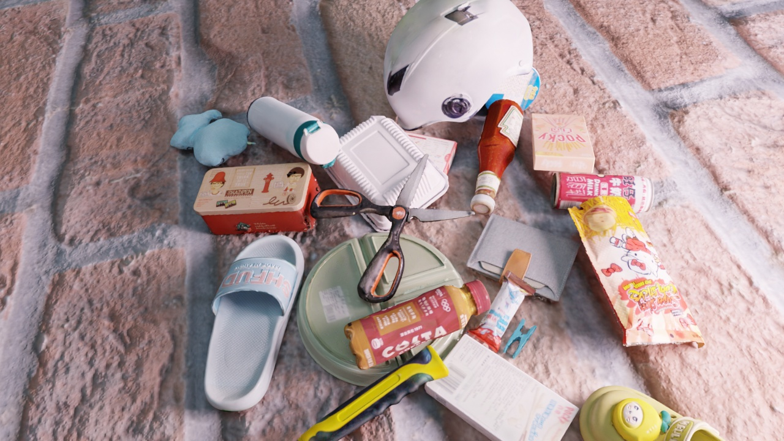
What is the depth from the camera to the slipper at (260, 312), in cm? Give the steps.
Opposite edges: (274, 235), (221, 410)
Actual span across the line of sight ≈ 23.4 cm
Span in pixels = √((274 − 221)² + (410 − 235)²) = 183 px
Focal length ≈ 560 px
Distance from the camera = focal length × actual span ÷ span in pixels = 560 × 23.4 ÷ 183 = 71.6 cm
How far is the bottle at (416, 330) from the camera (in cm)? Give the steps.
Opposite edges: (350, 349), (488, 294)
Actual span across the line of sight ≈ 17.8 cm
Span in pixels = √((488 − 350)² + (349 − 294)²) = 149 px
Distance from the camera = focal length × actual span ÷ span in pixels = 560 × 17.8 ÷ 149 = 66.9 cm
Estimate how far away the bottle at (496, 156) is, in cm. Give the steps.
Opposite edges: (510, 99), (478, 214)
Actual span across the line of sight ≈ 18.3 cm
Span in pixels = √((510 − 478)² + (214 − 99)²) = 119 px
Distance from the camera = focal length × actual span ÷ span in pixels = 560 × 18.3 ÷ 119 = 86.1 cm
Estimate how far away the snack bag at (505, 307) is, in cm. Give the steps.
Opposite edges: (522, 280), (481, 343)
Actual span across the line of sight ≈ 9.6 cm
Span in pixels = √((522 − 481)² + (343 − 280)²) = 75 px
Distance from the camera = focal length × actual span ÷ span in pixels = 560 × 9.6 ÷ 75 = 71.7 cm
